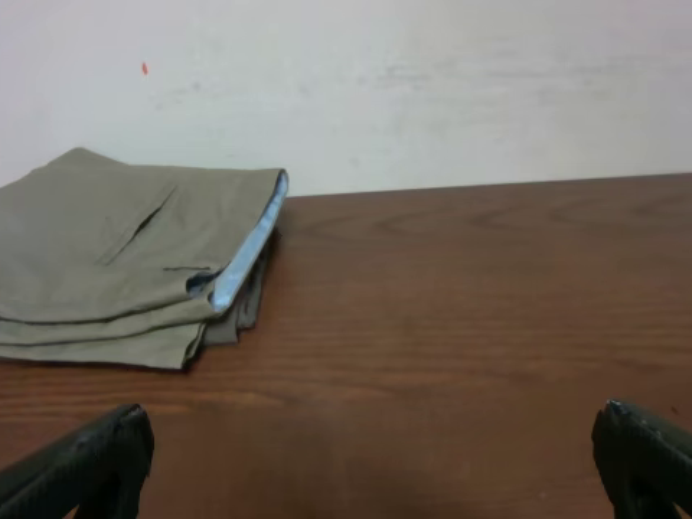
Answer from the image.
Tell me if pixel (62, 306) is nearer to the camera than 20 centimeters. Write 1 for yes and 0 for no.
0
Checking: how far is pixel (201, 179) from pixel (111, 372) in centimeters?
21.6
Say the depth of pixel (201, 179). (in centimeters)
49.4
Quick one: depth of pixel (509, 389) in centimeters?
31.6
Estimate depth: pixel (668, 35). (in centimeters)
51.9
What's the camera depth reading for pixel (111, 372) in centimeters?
36.2
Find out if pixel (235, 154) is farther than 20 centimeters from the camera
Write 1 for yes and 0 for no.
1
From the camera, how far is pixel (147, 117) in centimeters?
56.3
